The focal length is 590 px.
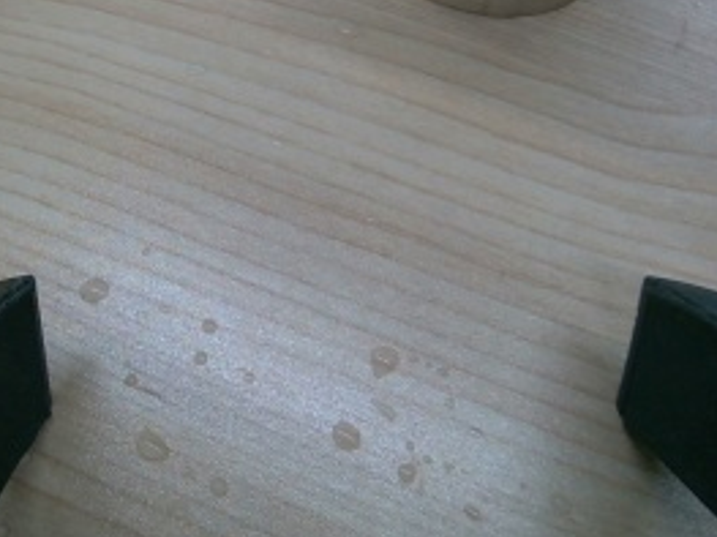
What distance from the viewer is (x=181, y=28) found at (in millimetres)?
130

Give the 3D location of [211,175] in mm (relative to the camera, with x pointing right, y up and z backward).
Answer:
(-29, 18, -114)

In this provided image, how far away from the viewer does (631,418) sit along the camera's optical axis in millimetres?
101

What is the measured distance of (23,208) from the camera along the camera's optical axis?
0.107 m

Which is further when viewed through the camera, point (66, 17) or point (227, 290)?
point (66, 17)

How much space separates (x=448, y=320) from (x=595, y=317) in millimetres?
26

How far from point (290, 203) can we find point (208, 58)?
0.041 metres

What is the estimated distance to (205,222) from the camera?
0.361 feet

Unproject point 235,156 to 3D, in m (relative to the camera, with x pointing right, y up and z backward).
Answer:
(-0.025, 0.023, -0.117)

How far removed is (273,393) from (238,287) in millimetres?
20

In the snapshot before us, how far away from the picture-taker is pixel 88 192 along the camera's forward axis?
0.110 metres

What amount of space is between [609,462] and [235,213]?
7.6 centimetres

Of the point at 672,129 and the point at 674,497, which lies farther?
the point at 672,129

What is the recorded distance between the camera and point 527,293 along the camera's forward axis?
11.2 cm

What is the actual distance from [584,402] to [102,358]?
8.2cm

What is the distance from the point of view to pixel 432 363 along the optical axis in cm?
10.4

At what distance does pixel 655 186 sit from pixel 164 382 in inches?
3.99

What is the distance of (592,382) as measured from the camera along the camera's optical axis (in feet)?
0.349

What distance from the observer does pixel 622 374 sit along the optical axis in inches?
3.97

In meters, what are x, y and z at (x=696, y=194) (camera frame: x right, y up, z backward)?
(0.066, 0.015, -0.125)

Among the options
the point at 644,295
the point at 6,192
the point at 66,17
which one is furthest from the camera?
the point at 66,17

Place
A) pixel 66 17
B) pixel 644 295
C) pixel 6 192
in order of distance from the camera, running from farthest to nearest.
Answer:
pixel 66 17 → pixel 6 192 → pixel 644 295

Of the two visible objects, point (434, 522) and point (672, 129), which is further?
point (672, 129)
